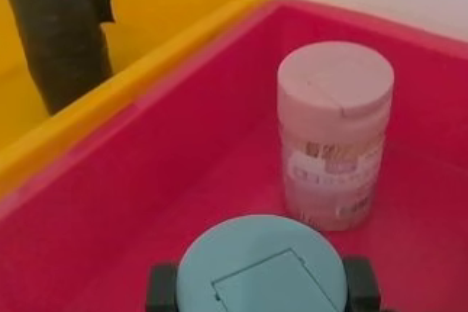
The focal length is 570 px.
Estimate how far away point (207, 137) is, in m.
0.302
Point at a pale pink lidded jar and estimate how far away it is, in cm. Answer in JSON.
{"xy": [333, 137], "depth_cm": 23.4}
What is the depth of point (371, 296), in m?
0.158
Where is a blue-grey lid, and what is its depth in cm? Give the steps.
Pixel: (261, 296)
Edge pixels: (177, 305), (347, 305)
Span in the image = 347 - 177 = 170 px
Physical span ~ 4.7 cm
Distance from the camera = focal length * physical span / span in the image = 570 * 4.7 / 170 = 15.8 cm
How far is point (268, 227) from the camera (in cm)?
17.5
